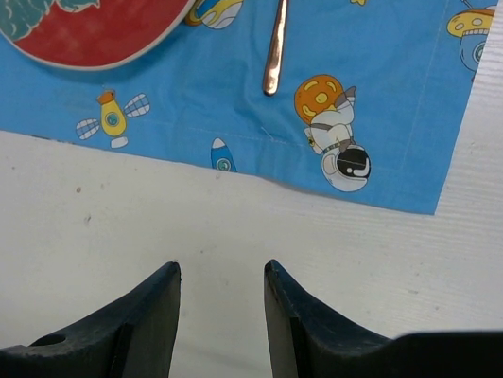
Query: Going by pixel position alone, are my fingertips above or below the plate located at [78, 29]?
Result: below
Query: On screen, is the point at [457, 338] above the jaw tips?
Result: no
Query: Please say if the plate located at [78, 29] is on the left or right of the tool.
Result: left
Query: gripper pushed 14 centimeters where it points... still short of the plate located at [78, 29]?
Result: yes
